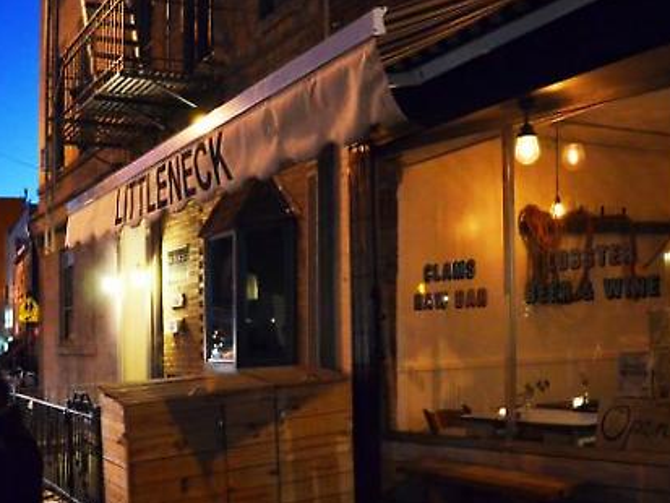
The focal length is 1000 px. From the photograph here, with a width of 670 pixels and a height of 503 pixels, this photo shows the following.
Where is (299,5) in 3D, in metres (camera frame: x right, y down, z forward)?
(-0.38, -2.61, 10.59)

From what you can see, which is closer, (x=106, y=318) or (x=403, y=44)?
(x=403, y=44)

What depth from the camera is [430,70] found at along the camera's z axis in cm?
597

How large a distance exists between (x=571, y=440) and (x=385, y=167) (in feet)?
9.47

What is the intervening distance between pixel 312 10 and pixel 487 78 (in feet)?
13.5

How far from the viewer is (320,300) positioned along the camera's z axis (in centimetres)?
912

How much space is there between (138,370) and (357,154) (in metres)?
7.10

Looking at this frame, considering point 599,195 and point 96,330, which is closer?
point 599,195

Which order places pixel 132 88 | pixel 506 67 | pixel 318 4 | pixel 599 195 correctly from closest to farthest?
pixel 506 67 < pixel 599 195 < pixel 318 4 < pixel 132 88

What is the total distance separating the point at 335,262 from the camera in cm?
902

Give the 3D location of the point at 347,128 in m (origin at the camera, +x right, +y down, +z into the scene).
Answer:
(0.08, -0.78, 6.37)

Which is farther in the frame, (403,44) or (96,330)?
(96,330)

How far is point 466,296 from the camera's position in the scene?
8346 millimetres

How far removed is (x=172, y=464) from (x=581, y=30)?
390cm

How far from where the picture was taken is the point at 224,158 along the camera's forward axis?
780cm

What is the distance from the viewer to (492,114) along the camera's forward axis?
7559 millimetres

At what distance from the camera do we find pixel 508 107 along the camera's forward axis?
7374 mm

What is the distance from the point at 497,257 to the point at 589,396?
128 centimetres

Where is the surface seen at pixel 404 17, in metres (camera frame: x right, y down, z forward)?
(0.45, -1.50, 6.40)

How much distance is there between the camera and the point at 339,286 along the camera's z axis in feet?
29.4

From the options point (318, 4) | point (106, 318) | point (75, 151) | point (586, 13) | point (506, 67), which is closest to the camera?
point (586, 13)

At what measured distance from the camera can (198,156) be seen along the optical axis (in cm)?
823

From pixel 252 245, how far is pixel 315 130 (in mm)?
4264
